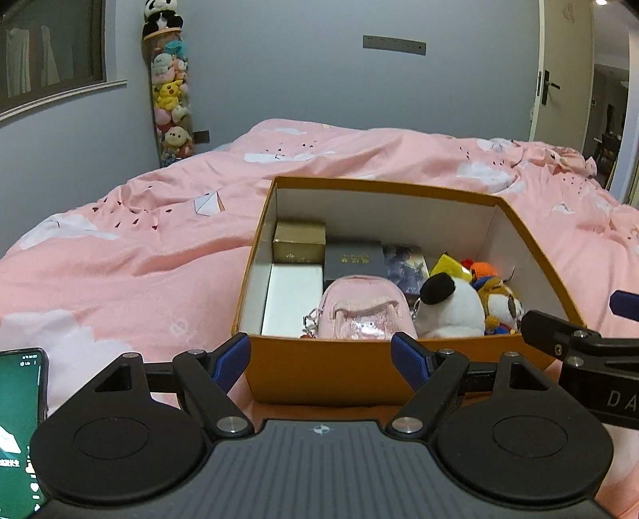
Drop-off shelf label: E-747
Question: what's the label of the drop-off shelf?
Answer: E-747

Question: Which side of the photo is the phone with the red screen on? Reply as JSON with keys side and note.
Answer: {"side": "left", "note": "the phone's screen is green, not red"}

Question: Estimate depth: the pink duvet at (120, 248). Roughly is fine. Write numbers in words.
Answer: Twenty-nine centimetres

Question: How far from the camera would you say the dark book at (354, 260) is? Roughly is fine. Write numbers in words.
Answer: Thirty-five centimetres

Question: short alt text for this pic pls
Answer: Open box of items on bed

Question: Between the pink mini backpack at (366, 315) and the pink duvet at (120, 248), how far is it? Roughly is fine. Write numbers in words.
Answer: Twenty-eight centimetres

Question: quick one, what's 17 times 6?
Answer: 17 times 6 is 102.

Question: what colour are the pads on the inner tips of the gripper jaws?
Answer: dark blue

